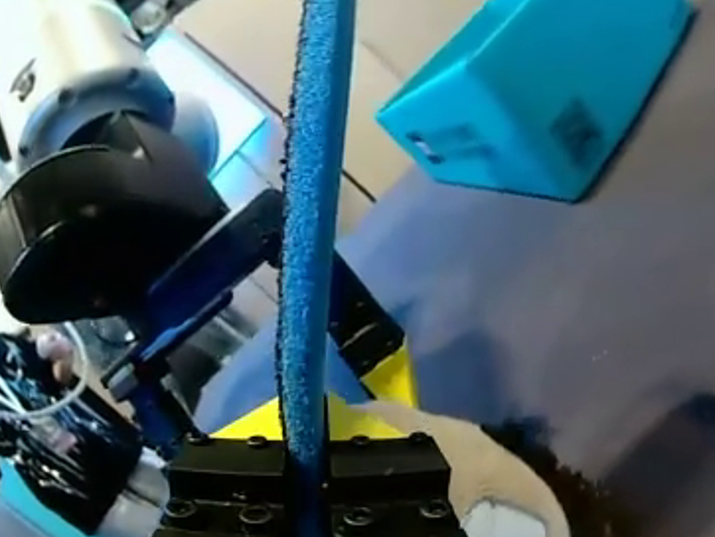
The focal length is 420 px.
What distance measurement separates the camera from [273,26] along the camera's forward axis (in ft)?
5.770

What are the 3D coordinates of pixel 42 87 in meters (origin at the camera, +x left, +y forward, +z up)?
(0.143, 0.137, 0.082)

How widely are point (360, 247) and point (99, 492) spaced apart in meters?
1.065

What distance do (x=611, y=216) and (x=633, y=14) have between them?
0.680 feet

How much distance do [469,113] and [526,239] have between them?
0.383ft

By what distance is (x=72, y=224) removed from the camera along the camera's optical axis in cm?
9.5

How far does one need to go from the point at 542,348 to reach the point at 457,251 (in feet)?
0.642

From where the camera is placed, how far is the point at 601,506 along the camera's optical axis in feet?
0.436

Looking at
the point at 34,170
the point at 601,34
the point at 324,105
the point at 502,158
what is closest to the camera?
the point at 324,105

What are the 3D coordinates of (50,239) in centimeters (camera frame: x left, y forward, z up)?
(8.3, 9.1, 0.7)

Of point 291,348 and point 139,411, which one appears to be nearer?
point 291,348

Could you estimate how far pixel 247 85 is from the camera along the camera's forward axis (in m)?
1.714

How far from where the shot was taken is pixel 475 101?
11.82 inches

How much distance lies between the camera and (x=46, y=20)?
0.146 metres

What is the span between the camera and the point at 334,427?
9.5 centimetres

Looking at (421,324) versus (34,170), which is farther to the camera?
(421,324)

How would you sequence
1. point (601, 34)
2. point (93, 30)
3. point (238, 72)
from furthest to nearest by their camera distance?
point (238, 72)
point (601, 34)
point (93, 30)

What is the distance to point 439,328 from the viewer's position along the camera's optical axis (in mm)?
347

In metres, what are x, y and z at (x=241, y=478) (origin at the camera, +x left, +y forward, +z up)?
(0.021, 0.072, -0.042)

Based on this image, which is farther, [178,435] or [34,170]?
[178,435]

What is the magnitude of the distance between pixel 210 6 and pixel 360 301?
6.822 ft

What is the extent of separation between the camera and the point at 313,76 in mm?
69

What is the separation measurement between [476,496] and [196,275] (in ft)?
0.412
